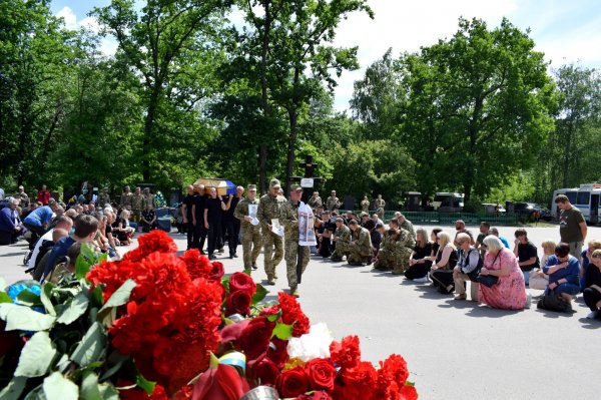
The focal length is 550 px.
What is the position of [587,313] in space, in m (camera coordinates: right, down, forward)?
(4.86, 1.92, 9.30)

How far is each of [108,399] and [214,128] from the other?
119 ft

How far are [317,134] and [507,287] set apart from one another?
2428cm

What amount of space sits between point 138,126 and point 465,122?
23846 mm

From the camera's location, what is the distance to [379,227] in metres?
16.5

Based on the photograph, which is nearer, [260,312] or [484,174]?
[260,312]

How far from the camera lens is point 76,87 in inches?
1228

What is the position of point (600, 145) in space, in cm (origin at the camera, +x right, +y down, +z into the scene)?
(3219, -580, 5884)

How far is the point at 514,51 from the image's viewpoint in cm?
4169

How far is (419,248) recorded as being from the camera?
13211mm

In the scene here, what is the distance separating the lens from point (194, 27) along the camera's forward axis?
34812 mm

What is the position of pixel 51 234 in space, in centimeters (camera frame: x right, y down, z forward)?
(-334, 46, 735)

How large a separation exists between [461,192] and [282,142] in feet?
64.0

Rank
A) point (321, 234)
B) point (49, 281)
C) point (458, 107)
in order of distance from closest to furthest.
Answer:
1. point (49, 281)
2. point (321, 234)
3. point (458, 107)

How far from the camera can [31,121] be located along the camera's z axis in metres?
35.9

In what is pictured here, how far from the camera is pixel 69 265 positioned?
248cm

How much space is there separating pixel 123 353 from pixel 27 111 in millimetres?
38380

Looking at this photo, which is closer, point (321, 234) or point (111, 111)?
point (321, 234)

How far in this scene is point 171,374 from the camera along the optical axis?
1.61 metres

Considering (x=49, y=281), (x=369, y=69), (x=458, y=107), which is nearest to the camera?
(x=49, y=281)

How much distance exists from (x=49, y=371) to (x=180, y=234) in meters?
22.3

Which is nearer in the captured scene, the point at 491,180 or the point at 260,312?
the point at 260,312

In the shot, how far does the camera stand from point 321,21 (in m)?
31.5
